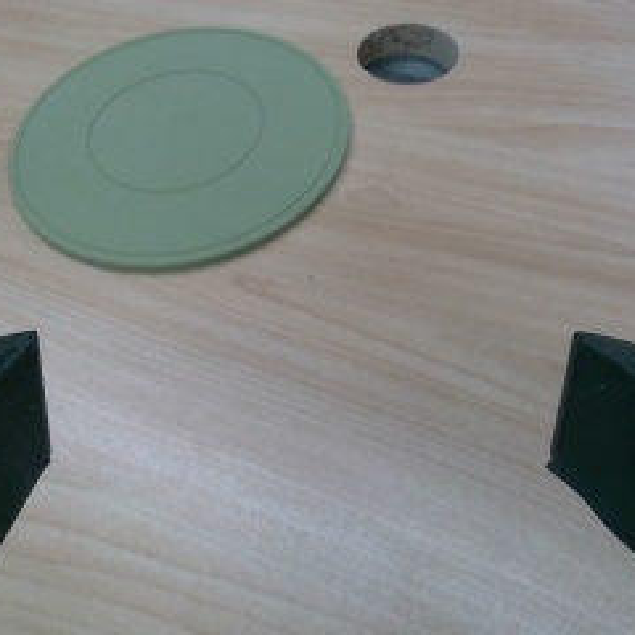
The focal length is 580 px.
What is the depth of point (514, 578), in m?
0.16
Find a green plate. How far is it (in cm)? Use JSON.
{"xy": [183, 138], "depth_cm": 27.0}
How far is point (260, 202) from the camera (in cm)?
24.4
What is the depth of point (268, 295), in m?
0.22
